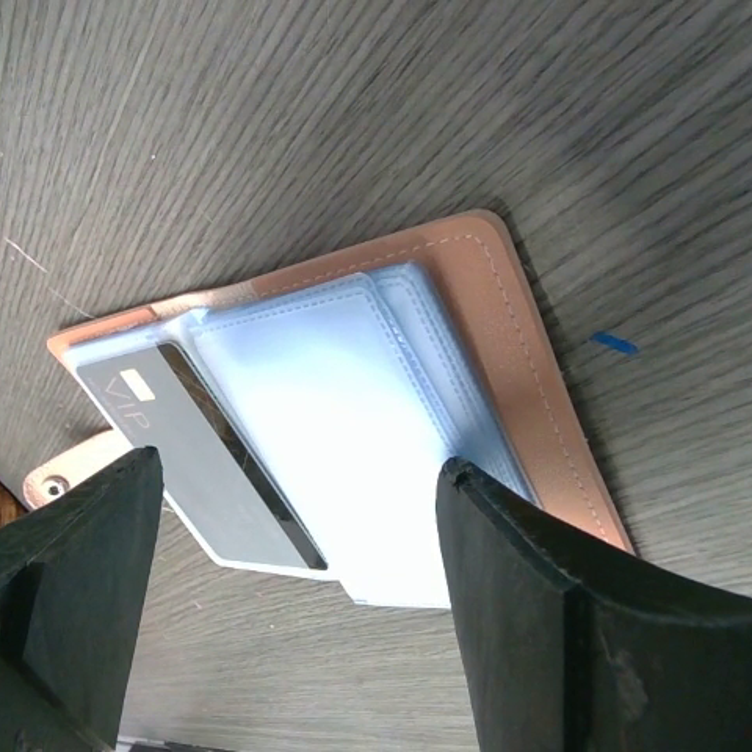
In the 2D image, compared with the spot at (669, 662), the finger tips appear higher.
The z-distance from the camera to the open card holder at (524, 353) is 12.4 centimetres.
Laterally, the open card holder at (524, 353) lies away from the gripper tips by 4.2 centimetres right.
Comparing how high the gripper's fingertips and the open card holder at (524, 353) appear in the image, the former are lower.
